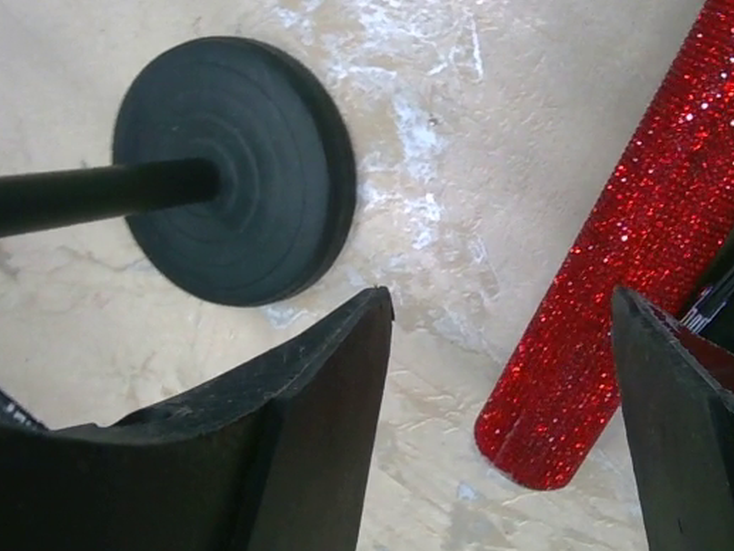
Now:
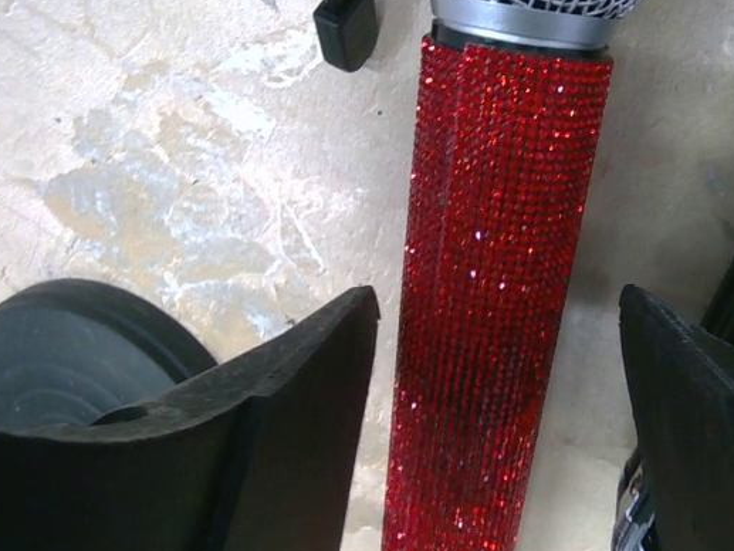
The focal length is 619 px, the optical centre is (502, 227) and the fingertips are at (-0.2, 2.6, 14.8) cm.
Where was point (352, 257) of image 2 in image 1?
[510, 76]
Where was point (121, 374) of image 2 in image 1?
[280, 117]
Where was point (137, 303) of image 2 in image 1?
[305, 72]
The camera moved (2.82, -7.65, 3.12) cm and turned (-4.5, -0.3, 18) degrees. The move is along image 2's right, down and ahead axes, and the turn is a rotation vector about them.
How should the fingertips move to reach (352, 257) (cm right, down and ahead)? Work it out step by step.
In image 1: (510, 76)
Lens distortion: small
With the camera's turn undone = (510, 76) rotated by (4.5, 0.3, -18) degrees = (458, 29)
Shift in y = 29 - 257 = -228 px
Pixels from centre = 29 - 227 = -198 px
Depth = (focal length * move down - pixels from centre * move ahead) / shift = (619 * (-7.65) - (-198) * 3.12) / (-228) = (-4735.35 - (-617.76)) / (-228) = -4117.59 / (-228) = 18.1 cm
Right of the camera = (x - centre x) * depth / focal length = (352 - 502) * 18.1 / 619 = -4.4 cm
Down from the camera = (y - centre y) * depth / focal length = (257 - 227) * 18.1 / 619 = 0.9 cm
From the fingertips = (right, down, depth) - fingertips = (-4.4, 0.9, 18.1) - (-0.2, 2.6, 14.8) = (-4.2, -1.7, 3.3) cm
If I closed now, would that point be between the fingertips? no
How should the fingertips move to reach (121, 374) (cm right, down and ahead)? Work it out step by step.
In image 1: (280, 117)
Lens distortion: small
With the camera's turn undone = (280, 117) rotated by (4.5, 0.3, -18) degrees = (250, 142)
Shift in y = 142 - 374 = -232 px
Pixels from centre = 142 - 227 = -85 px
Depth = (focal length * move down - pixels from centre * move ahead) / shift = (619 * (-7.65) - (-85) * 3.12) / (-232) = (-4735.35 - (-265.2)) / (-232) = -4470.15 / (-232) = 19.3 cm
Right of the camera = (x - centre x) * depth / focal length = (121 - 502) * 19.3 / 619 = -11.9 cm
Down from the camera = (y - centre y) * depth / focal length = (374 - 227) * 19.3 / 619 = 4.6 cm
From the fingertips = (right, down, depth) - fingertips = (-11.9, 4.6, 19.3) - (-0.2, 2.6, 14.8) = (-11.7, 2.0, 4.5) cm
If I closed now, would that point be between the fingertips? no
